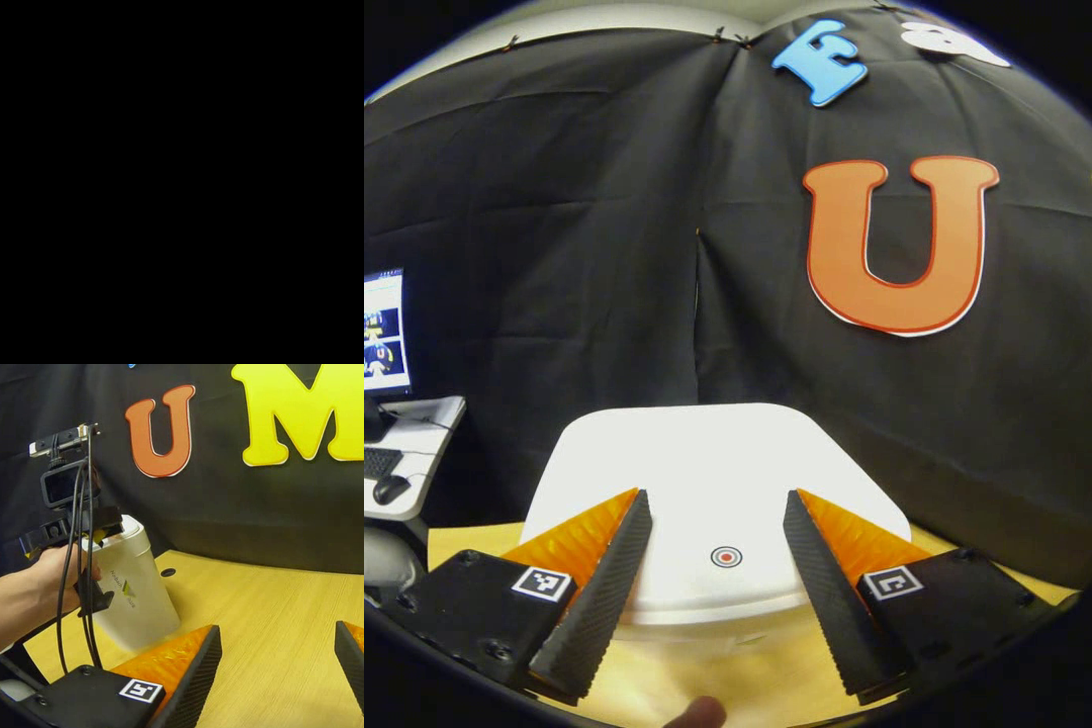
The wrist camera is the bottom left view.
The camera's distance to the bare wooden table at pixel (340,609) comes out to 19 in.
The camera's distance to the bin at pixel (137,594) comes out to 21 in.
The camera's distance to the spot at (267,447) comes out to 20 in.
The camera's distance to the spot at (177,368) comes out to 22 in.
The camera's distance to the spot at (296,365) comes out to 14 in.
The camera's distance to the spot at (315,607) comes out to 21 in.
